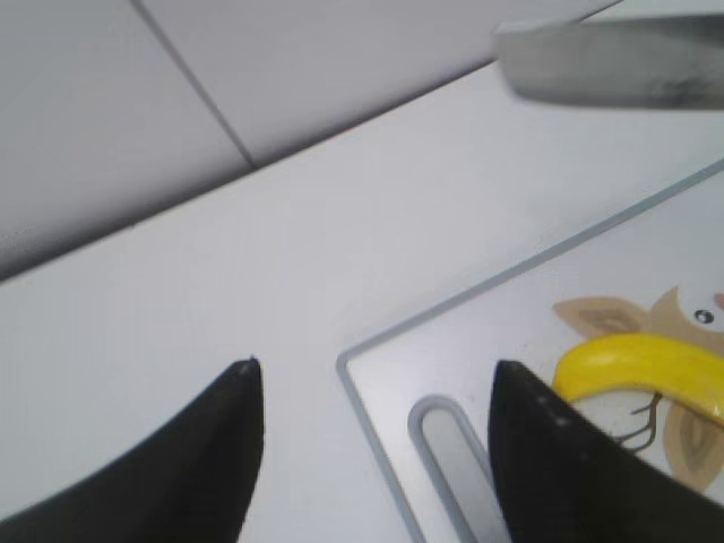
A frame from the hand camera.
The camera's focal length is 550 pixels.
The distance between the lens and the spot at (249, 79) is 43.4 centimetres.
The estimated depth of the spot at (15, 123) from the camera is 39.2 centimetres.
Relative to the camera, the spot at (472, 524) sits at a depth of 35.3 centimetres.
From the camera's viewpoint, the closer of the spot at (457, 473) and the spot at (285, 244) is the spot at (457, 473).
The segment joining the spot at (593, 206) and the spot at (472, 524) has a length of 24.5 centimetres.
